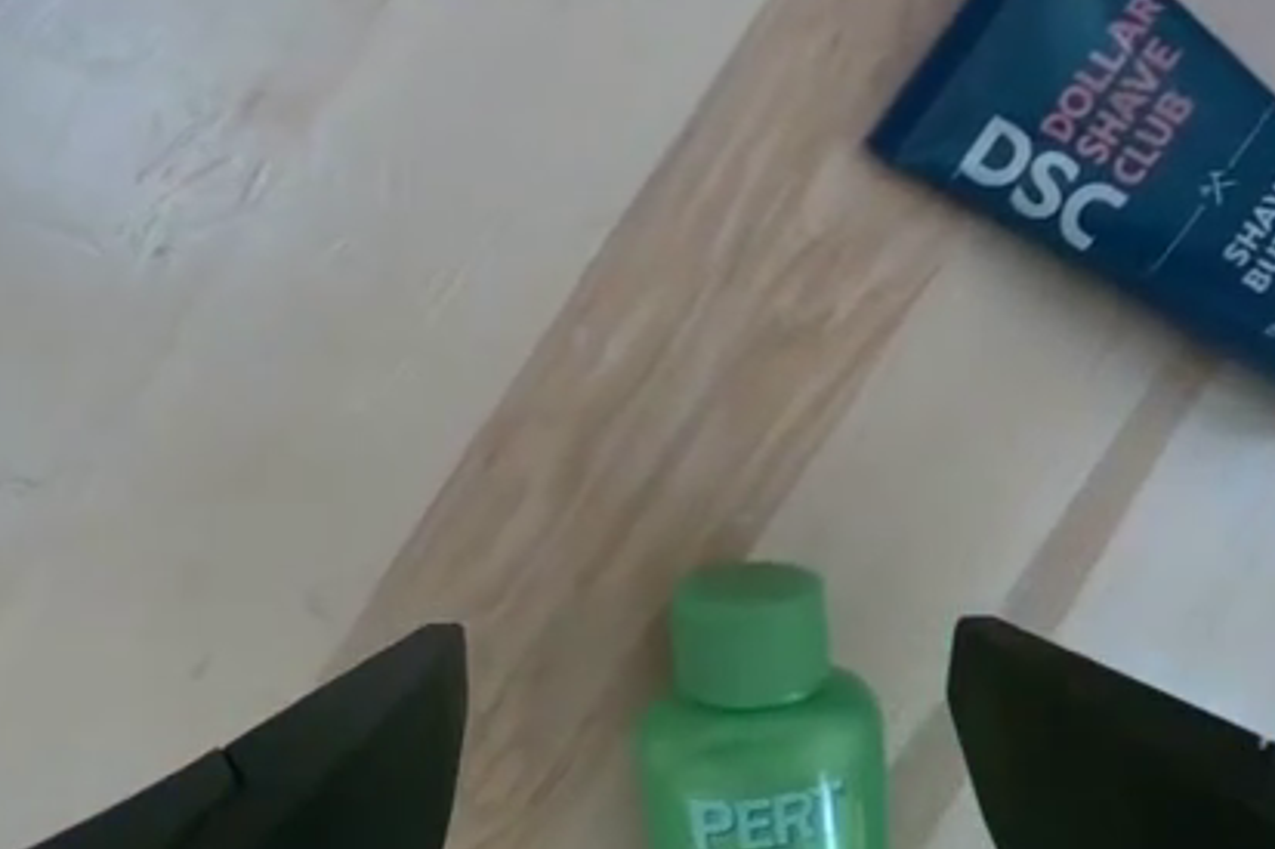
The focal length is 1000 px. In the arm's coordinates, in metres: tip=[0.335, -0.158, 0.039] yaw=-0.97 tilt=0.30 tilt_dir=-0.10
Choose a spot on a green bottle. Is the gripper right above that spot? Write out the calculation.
Green bottle: at (764, 742)
Where the gripper would land: (634, 560)
Error right in the picture ≈ 0.013 m
Error up in the picture ≈ -0.021 m
Picture right, in the arm's axes = (cos(yaw), sin(yaw)) = (cos(-0.97), sin(-0.97)) = (0.565, -0.825)
Picture up, in the arm's axes = (-sin(yaw), cos(yaw)) = (0.825, 0.565)
Move = error right × picture right + error up × picture up = 0.013 × (0.565, -0.825) + (-0.021) × (0.825, 0.565) = (-0.010, -0.023) m
Target = tip + move = (0.335, -0.158) + (-0.010, -0.023) = (0.325, -0.181) m
Distance to move = √((-0.010)² + (-0.023)²) = 0.025 m
Lined up (within 0.02 m)? 0.025 ≥ 0.02, so no
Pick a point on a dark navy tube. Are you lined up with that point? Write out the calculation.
Dark navy tube: at (1078, 115)
Where the gripper would land: (634, 560)
Error right in the picture ≈ 0.064 m
Error up in the picture ≈ 0.067 m
Picture right, in the arm's axes = (cos(yaw), sin(yaw)) = (cos(-0.97), sin(-0.97)) = (0.565, -0.825)
Picture up, in the arm's axes = (-sin(yaw), cos(yaw)) = (0.825, 0.565)
Move = error right × picture right + error up × picture up = 0.064 × (0.565, -0.825) + 0.067 × (0.825, 0.565) = (0.091, -0.015) m
Target = tip + move = (0.335, -0.158) + (0.091, -0.015) = (0.426, -0.173) m
Distance to move = √(0.091² + (-0.015)²) = 0.092 m
Lined up (within 0.02 m)? 0.092 ≥ 0.02, so no
